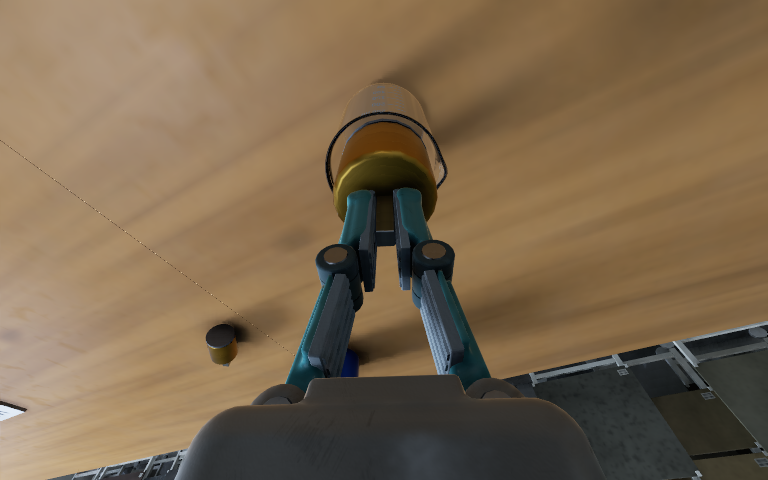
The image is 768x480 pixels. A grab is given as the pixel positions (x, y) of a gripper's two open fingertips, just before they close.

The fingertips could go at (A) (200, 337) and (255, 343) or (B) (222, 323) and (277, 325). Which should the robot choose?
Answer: A

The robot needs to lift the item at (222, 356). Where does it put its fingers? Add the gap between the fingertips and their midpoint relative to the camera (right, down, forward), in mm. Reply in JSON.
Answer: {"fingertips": [[198, 333], [256, 343]], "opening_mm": 77, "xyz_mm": [-222, 140, 414]}

